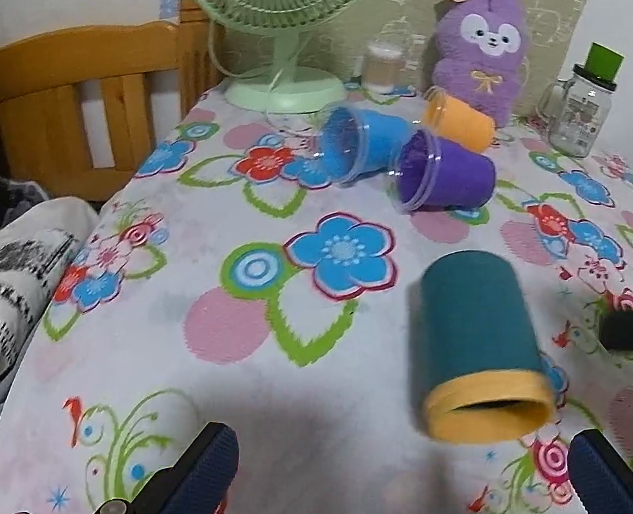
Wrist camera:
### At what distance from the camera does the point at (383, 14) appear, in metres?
0.543

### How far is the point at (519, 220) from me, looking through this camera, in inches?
13.9

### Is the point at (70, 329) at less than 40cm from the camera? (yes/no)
yes

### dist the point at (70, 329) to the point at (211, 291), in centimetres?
10.8

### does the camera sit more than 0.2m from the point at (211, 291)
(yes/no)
yes

